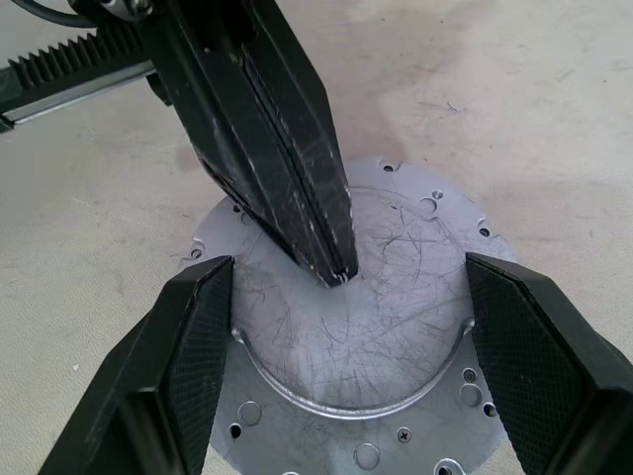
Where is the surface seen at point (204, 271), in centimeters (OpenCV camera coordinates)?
(-2.4, 0.8, 8.9)

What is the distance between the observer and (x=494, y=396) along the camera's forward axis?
0.083m

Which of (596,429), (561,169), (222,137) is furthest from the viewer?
(561,169)

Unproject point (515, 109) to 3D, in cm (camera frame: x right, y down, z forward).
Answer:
(8.1, -5.1, 15.4)

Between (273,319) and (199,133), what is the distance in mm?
46

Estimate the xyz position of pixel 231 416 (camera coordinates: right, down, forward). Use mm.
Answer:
(-18, 41, 90)

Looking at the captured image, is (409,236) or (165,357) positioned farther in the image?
(409,236)

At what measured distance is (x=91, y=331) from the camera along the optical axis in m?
0.133

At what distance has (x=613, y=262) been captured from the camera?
0.126 m

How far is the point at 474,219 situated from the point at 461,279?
0.021 m

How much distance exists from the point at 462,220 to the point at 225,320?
0.069 meters

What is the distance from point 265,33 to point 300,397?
0.083m

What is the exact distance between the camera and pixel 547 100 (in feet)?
0.505

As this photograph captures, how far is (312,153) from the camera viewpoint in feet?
0.277

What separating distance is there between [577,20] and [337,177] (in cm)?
15.8

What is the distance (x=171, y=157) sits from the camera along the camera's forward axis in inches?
6.27

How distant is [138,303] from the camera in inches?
5.31

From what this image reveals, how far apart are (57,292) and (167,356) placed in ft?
0.337

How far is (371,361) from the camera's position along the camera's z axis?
0.296ft

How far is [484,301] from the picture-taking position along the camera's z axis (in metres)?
0.089

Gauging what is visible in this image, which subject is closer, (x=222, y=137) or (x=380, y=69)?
(x=222, y=137)

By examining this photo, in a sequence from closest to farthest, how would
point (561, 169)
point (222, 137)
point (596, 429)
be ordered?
point (596, 429)
point (222, 137)
point (561, 169)
